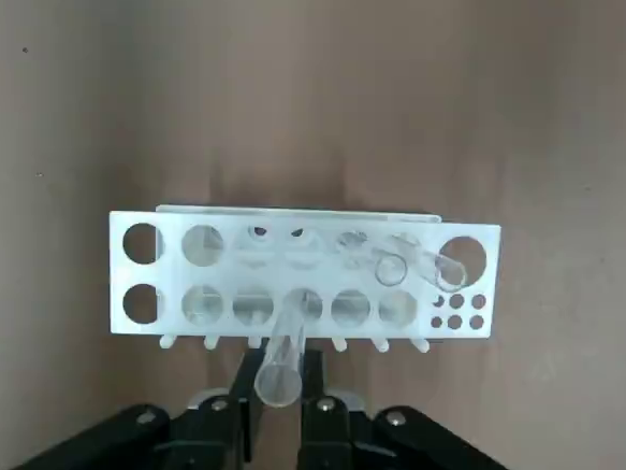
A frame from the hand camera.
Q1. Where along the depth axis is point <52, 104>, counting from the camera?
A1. approx. 30.1cm

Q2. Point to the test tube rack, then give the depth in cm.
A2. <165, 275>, 22.8cm

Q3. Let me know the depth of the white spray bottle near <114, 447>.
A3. can't see any white spray bottle

